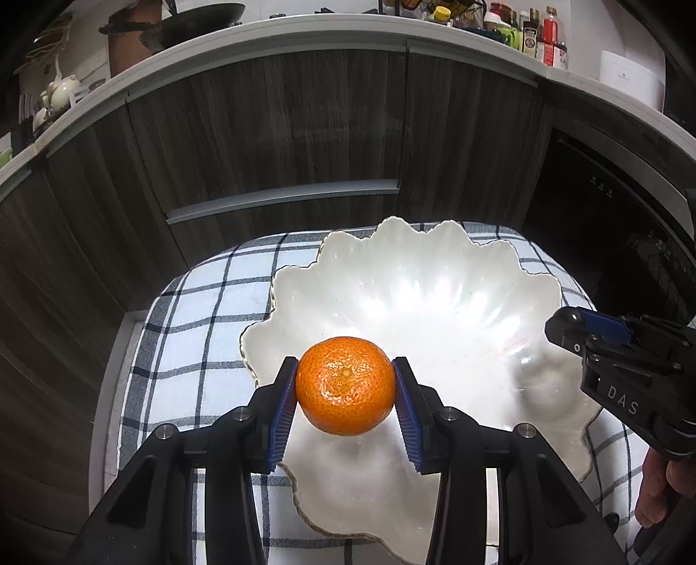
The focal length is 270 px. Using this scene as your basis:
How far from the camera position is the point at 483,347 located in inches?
9.13

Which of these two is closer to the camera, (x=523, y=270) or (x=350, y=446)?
(x=350, y=446)

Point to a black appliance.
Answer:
[609,208]

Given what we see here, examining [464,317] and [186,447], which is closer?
[186,447]

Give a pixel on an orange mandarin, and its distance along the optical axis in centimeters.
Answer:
[345, 384], 9.7 centimeters

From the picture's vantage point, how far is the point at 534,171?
0.537 metres

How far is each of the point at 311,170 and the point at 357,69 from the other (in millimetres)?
246

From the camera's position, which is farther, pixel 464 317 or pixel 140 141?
pixel 140 141

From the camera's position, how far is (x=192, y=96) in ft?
1.159

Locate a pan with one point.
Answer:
(195, 21)

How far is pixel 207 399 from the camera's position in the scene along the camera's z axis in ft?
0.665

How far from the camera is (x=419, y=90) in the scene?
0.413m

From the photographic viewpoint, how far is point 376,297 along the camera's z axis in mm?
260

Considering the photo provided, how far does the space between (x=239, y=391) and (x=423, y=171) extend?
0.586 metres

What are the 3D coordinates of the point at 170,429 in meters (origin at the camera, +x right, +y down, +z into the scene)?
(-0.053, 0.040, 0.061)

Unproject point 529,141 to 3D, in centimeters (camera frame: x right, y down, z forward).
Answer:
(48.8, -40.8, 49.1)

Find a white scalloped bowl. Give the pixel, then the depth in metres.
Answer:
[435, 296], 0.265 metres

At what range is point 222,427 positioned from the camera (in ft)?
0.212

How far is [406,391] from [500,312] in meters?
0.205

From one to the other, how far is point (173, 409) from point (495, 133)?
77.9 centimetres

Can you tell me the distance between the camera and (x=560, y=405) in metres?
0.156
